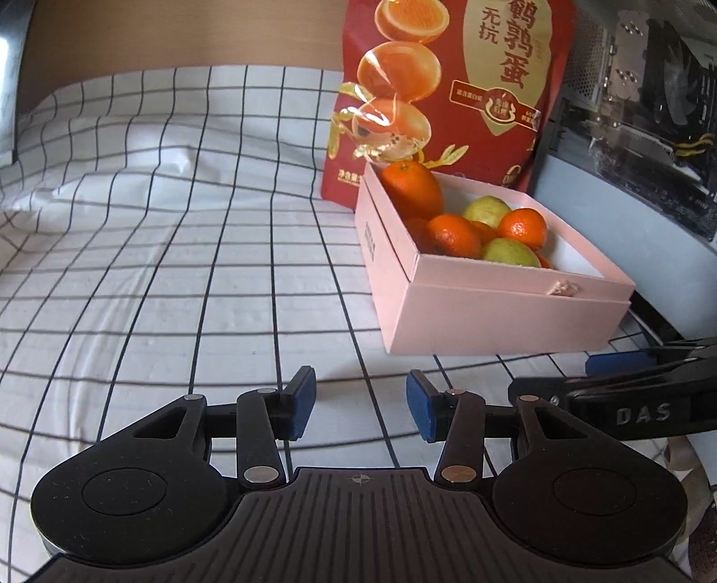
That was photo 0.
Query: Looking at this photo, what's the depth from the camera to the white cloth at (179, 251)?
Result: I'd estimate 10.1 in.
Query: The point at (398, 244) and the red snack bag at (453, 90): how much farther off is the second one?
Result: Roughly 4.1 in.
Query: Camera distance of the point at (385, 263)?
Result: Depth: 8.4 in.
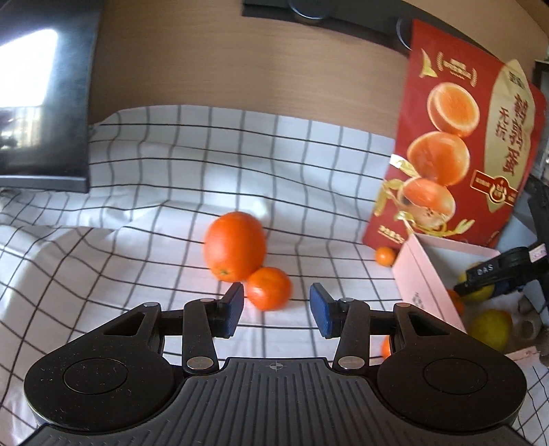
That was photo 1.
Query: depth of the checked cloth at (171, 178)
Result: Somewhere near 12.6 in.
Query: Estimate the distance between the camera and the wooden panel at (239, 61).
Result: Roughly 11.7 in.
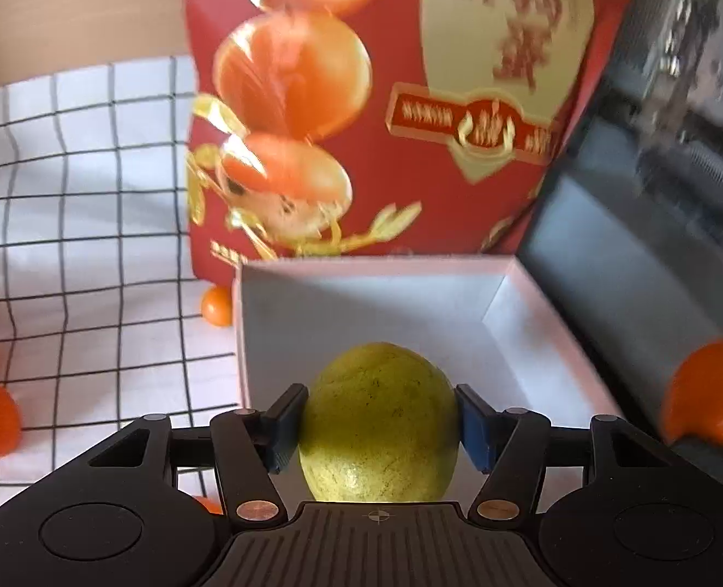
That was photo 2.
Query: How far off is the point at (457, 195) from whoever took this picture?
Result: 9.6 in.
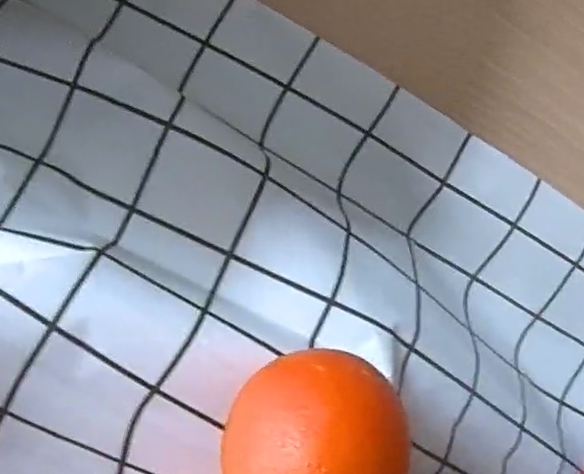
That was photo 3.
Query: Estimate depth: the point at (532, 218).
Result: It's roughly 13.7 in from the lens.
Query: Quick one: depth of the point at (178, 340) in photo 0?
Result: 7.0 in.
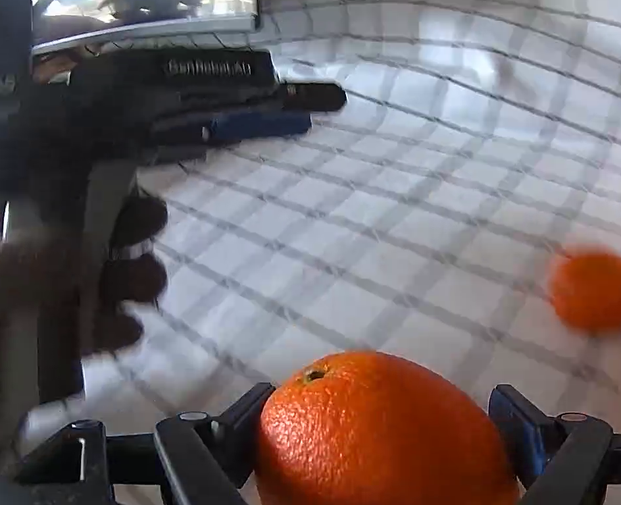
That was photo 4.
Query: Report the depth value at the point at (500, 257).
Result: Estimated at 10.2 in.
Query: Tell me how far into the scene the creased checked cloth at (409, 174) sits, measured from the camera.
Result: Roughly 13.4 in.
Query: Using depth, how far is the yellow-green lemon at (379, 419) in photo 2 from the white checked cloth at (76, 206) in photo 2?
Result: Just about 10.9 in.
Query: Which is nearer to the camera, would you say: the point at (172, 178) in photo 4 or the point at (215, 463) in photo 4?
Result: The point at (215, 463) in photo 4 is closer.
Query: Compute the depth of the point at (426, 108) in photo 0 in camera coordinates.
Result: Close to 12.0 in.
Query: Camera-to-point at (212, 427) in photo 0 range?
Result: It's roughly 3.2 in from the lens.
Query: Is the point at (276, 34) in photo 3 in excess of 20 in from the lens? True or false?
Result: False.
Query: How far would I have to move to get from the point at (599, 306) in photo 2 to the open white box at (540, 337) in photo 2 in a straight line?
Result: 2.6 in
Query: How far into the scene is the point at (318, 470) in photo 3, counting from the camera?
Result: Around 7.7 in.
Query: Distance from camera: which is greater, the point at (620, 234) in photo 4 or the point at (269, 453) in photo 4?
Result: I think the point at (620, 234) in photo 4.
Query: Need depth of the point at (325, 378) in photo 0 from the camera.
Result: It's roughly 7.0 in from the lens.
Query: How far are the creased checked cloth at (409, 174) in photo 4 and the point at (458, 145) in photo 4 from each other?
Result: Around 2.4 in, point to point.
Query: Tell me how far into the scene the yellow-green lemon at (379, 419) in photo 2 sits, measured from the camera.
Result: 4.2 in from the camera.
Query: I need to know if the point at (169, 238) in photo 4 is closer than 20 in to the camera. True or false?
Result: True.
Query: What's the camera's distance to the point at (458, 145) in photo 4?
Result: It's 14.5 in away.
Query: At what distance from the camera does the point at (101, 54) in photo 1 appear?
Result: About 10.1 in from the camera.
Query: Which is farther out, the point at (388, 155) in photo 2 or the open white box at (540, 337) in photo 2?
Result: The more distant is the open white box at (540, 337) in photo 2.
